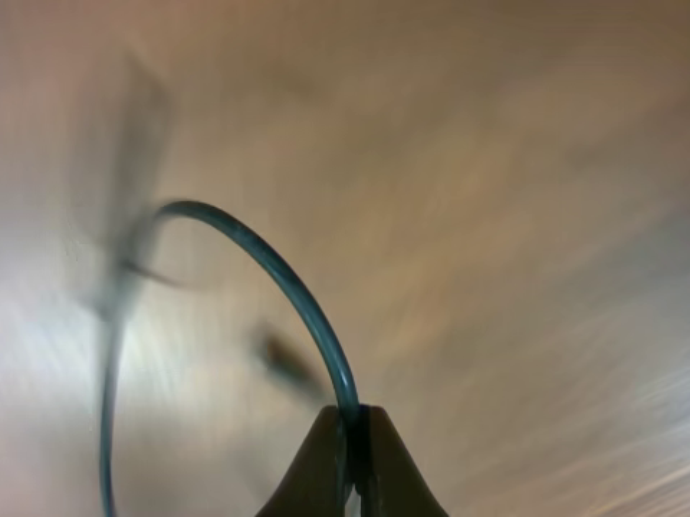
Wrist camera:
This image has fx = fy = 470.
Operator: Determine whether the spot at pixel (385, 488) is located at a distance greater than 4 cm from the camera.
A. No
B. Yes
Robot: B
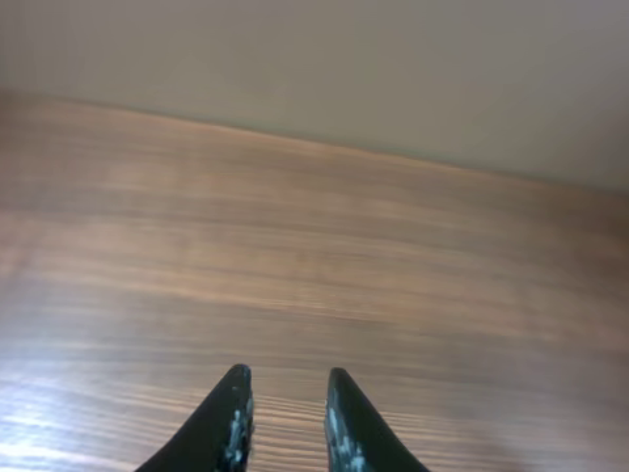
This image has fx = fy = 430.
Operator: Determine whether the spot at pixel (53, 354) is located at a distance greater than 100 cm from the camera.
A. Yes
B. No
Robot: B
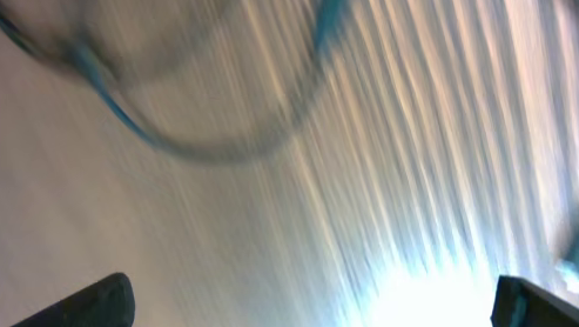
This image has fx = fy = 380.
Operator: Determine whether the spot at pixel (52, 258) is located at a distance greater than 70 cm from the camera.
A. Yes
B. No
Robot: B
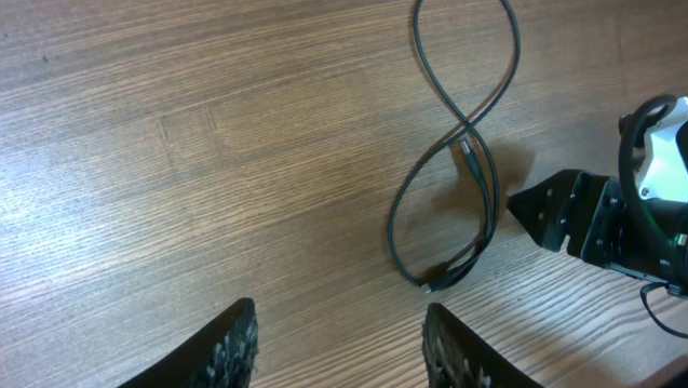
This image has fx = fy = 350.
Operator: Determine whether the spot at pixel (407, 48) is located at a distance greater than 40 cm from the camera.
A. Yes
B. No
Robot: B
